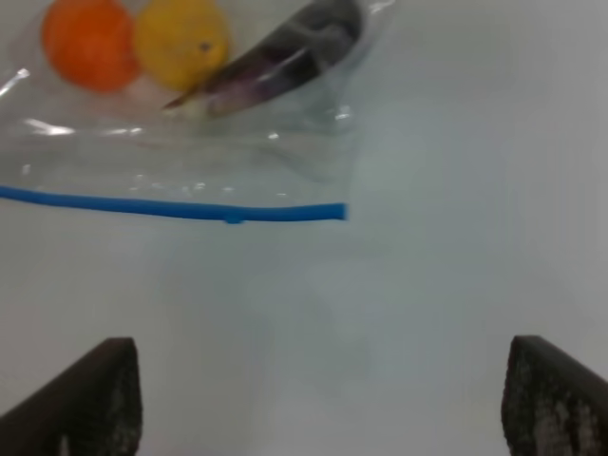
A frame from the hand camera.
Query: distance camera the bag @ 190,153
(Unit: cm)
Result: 47.5
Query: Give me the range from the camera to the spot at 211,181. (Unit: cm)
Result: 46.2
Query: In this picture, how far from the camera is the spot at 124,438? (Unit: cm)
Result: 11.1
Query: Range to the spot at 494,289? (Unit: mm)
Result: 368
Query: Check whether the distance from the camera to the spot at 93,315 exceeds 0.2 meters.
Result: yep
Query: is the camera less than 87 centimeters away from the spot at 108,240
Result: yep
